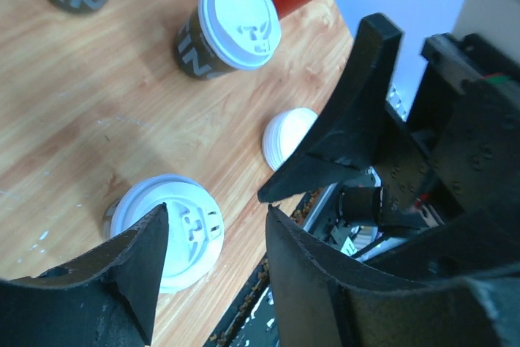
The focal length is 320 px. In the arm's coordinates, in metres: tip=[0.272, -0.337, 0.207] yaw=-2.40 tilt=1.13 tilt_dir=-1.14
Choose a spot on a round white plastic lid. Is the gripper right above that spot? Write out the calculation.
Round white plastic lid: at (195, 219)
Going straight down, the gripper lands at: (111, 215)
Offset right in the picture ≈ 0.039 m
Offset up in the picture ≈ -0.003 m
Picture right, in the arm's axes = (cos(yaw), sin(yaw)) = (cos(-2.40), sin(-2.40)) = (-0.737, -0.675)
Picture up, in the arm's axes = (-sin(yaw), cos(yaw)) = (0.675, -0.737)
Move = offset right × picture right + offset up × picture up = 0.039 × (-0.737, -0.675) + (-0.003) × (0.675, -0.737) = (-0.031, -0.024) m
Target = tip + move = (0.272, -0.337) + (-0.031, -0.024) = (0.241, -0.361) m
Distance to move = √((-0.031)² + (-0.024)²) = 0.039 m
Lined up (within 0.02 m)? 0.039 ≥ 0.02, so no
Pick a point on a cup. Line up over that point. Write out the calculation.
Cup: at (228, 37)
Going straight down, the gripper lands at: (111, 215)
Offset right in the picture ≈ 0.067 m
Offset up in the picture ≈ 0.156 m
Picture right, in the arm's axes = (cos(yaw), sin(yaw)) = (cos(-2.40), sin(-2.40)) = (-0.737, -0.675)
Picture up, in the arm's axes = (-sin(yaw), cos(yaw)) = (0.675, -0.737)
Move = offset right × picture right + offset up × picture up = 0.067 × (-0.737, -0.675) + 0.156 × (0.675, -0.737) = (0.056, -0.160) m
Target = tip + move = (0.272, -0.337) + (0.056, -0.160) = (0.328, -0.497) m
Distance to move = √(0.056² + (-0.160)²) = 0.170 m
Lined up before moving (within 0.02 m)? 0.170 ≥ 0.02, so no
